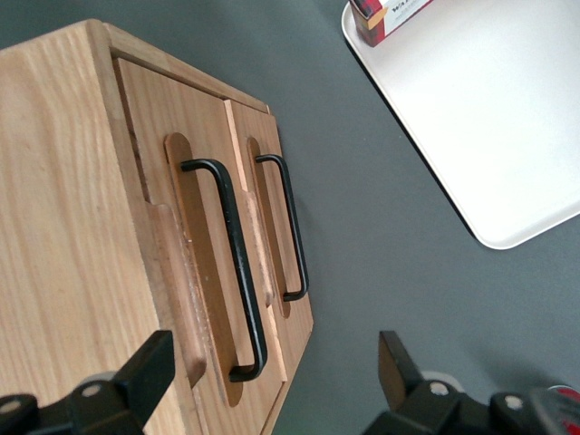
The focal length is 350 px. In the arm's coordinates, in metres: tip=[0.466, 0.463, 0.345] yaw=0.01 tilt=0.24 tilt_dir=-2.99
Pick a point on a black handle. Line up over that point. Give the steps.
Black handle: pixel (242, 373)
Going straight down, the gripper lands at: (348, 213)
Offset right in the image ≈ -0.053 m
Offset up in the image ≈ -0.078 m
Image right, in the arm's axes = (cos(yaw), sin(yaw)) = (cos(0.01), sin(0.01)) = (1.000, 0.010)
Image up, in the arm's axes = (-sin(yaw), cos(yaw)) = (-0.010, 1.000)
Move = offset right × image right + offset up × image up = -0.053 × (1.000, 0.010) + (-0.078) × (-0.010, 1.000) = (-0.052, -0.079) m
Goal = tip + move = (0.466, 0.463) + (-0.052, -0.079) = (0.414, 0.384) m
Length of the move = √((-0.052)² + (-0.079)²) = 0.095 m
Lined up before the move (within 0.02 m)? 0.095 ≥ 0.02, so no
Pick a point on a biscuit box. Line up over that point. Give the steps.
Biscuit box: pixel (377, 17)
Going straight down, the gripper lands at: (348, 213)
Offset right in the image ≈ 0.040 m
Offset up in the image ≈ 0.228 m
Image right, in the arm's axes = (cos(yaw), sin(yaw)) = (cos(0.01), sin(0.01)) = (1.000, 0.010)
Image up, in the arm's axes = (-sin(yaw), cos(yaw)) = (-0.010, 1.000)
Move = offset right × image right + offset up × image up = 0.040 × (1.000, 0.010) + 0.228 × (-0.010, 1.000) = (0.038, 0.228) m
Goal = tip + move = (0.466, 0.463) + (0.038, 0.228) = (0.504, 0.691) m
Length of the move = √(0.038² + 0.228²) = 0.231 m
Lined up before the move (within 0.02 m)? 0.231 ≥ 0.02, so no
